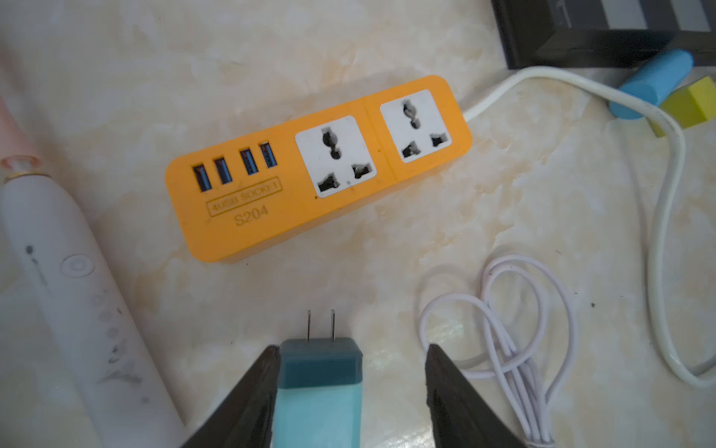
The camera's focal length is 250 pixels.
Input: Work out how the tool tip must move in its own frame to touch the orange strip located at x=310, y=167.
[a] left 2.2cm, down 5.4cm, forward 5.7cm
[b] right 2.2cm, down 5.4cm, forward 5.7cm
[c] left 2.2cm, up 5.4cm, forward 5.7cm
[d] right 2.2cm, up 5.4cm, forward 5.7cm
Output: [c] left 2.2cm, up 5.4cm, forward 5.7cm
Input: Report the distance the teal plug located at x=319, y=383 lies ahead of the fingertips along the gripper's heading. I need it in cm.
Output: 0.6cm
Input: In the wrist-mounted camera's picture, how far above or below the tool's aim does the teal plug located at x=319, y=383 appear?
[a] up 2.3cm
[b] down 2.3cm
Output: [b] down 2.3cm
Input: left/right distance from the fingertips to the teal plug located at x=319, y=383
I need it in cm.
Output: Left 1.6cm
